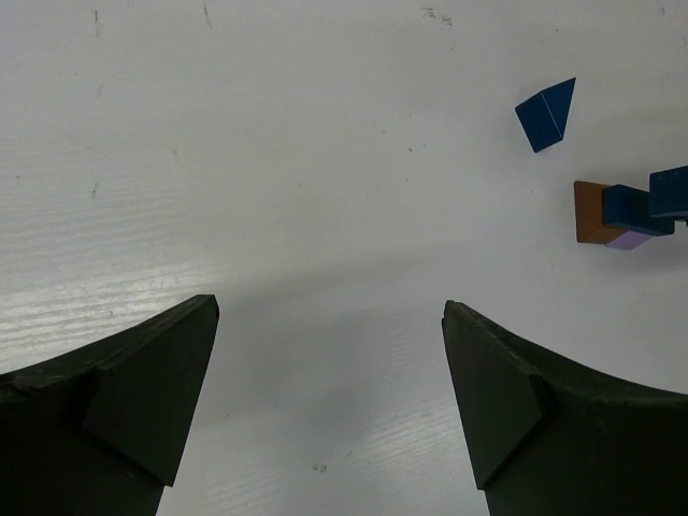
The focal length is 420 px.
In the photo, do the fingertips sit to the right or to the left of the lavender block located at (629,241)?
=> Left.
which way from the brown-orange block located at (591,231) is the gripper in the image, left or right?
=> Left.
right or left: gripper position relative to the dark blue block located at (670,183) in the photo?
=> Left.
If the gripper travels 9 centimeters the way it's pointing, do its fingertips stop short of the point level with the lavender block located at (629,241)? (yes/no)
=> Yes.
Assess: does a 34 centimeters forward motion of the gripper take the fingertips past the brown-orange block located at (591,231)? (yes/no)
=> Yes.
